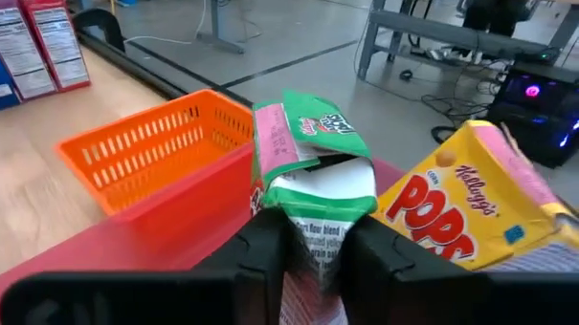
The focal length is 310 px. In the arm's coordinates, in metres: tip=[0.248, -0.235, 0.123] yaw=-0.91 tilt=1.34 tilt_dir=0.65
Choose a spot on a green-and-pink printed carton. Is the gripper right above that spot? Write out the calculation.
Green-and-pink printed carton: at (306, 143)
Spot straight below the gripper: (304, 207)
Gap right in the image ≈ -0.002 m
Gap up in the image ≈ -0.003 m
Image right, in the arm's axes = (cos(yaw), sin(yaw)) = (cos(-0.91), sin(-0.91)) = (0.614, -0.790)
Image up, in the arm's axes = (-sin(yaw), cos(yaw)) = (0.790, 0.614)
Move = gap right · image right + gap up · image up = -0.002 · (0.614, -0.790) + (-0.003) · (0.790, 0.614) = (-0.004, 0.000) m
New position = tip + move = (0.248, -0.235) + (-0.004, 0.000) = (0.244, -0.235) m
Distance to move = √((-0.004)² + 0.000²) = 0.004 m
Lined up (within 0.02 m)? 0.004 < 0.02, so yes
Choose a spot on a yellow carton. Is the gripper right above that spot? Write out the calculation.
Yellow carton: at (464, 201)
Spot straight below the gripper: (304, 207)
Gap right in the image ≈ 0.081 m
Gap up in the image ≈ 0.029 m
Image right, in the arm's axes = (cos(yaw), sin(yaw)) = (cos(-0.91), sin(-0.91)) = (0.614, -0.790)
Image up, in the arm's axes = (-sin(yaw), cos(yaw)) = (0.790, 0.614)
Move = gap right · image right + gap up · image up = 0.081 · (0.614, -0.790) + 0.029 · (0.790, 0.614) = (0.073, -0.046) m
New position = tip + move = (0.248, -0.235) + (0.073, -0.046) = (0.321, -0.281) m
Distance to move = √(0.073² + (-0.046)²) = 0.086 m
Lined up (within 0.02 m)? 0.086 ≥ 0.02, so no
